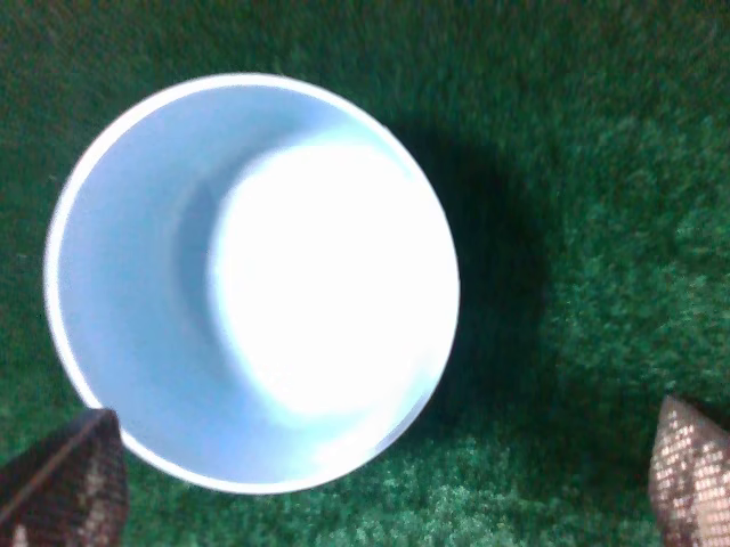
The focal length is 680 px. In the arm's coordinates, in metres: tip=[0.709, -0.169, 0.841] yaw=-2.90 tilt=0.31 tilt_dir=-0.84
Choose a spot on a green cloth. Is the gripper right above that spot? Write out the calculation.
Green cloth: pixel (564, 124)
Where the gripper would land: (418, 352)
Gap right in the picture ≈ 0.043 m
Gap up in the picture ≈ 0.067 m
Picture right, in the arm's axes = (cos(yaw), sin(yaw)) = (cos(-2.90), sin(-2.90)) = (-0.971, -0.239)
Picture up, in the arm's axes = (-sin(yaw), cos(yaw)) = (0.239, -0.971)
Move = gap right × picture right + gap up × picture up = 0.043 × (-0.971, -0.239) + 0.067 × (0.239, -0.971) = (-0.026, -0.075) m
Goal = tip + move = (0.709, -0.169) + (-0.026, -0.075) = (0.683, -0.244) m
Length of the move = √((-0.026)² + (-0.075)²) = 0.079 m
Lined up (within 0.02 m)? 0.079 ≥ 0.02, so no
